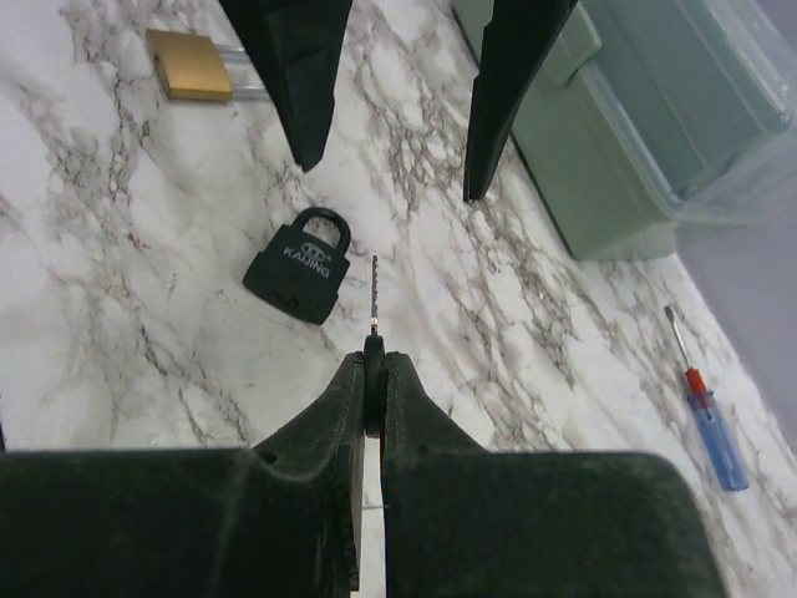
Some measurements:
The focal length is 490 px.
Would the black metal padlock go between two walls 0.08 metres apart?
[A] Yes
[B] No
[A]
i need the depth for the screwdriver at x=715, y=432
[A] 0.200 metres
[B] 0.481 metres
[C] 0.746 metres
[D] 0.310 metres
[B]
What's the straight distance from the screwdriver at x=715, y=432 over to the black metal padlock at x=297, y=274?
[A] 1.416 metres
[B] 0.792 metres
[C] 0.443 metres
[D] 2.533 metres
[C]
